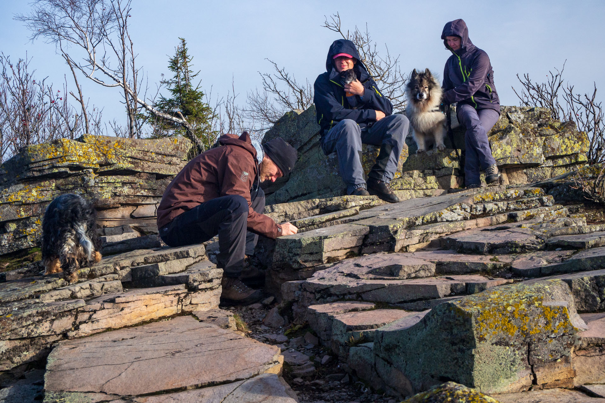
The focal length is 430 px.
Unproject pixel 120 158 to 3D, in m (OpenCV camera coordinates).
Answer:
(-3.33, -0.79, 7.88)

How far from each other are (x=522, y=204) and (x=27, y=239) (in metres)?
7.08

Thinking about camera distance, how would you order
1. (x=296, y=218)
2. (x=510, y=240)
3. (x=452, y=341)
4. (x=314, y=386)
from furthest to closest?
(x=296, y=218) > (x=510, y=240) > (x=314, y=386) > (x=452, y=341)

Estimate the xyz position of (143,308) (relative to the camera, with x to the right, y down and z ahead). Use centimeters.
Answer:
(-131, 88, 357)

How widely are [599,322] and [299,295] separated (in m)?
2.26

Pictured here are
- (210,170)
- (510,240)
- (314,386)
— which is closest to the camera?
(314,386)

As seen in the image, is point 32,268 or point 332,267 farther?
point 32,268

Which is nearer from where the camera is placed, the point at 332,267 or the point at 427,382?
the point at 427,382

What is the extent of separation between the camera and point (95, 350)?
290 centimetres

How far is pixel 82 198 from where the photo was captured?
4312 millimetres

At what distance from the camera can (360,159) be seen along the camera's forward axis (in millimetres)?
6016

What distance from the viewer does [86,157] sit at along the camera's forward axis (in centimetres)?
756

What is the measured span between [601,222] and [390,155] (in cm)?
265

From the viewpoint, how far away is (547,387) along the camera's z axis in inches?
79.9

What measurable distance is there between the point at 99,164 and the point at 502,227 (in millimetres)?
6651

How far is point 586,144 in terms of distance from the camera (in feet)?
25.4

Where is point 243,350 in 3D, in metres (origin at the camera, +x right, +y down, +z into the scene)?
(-0.38, 0.97, 2.79)

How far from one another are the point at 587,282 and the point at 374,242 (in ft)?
6.90

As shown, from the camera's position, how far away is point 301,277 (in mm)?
4410

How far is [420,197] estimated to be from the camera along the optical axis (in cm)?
660

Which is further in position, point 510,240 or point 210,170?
point 210,170

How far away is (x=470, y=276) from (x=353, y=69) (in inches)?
169

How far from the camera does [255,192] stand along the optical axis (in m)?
5.12
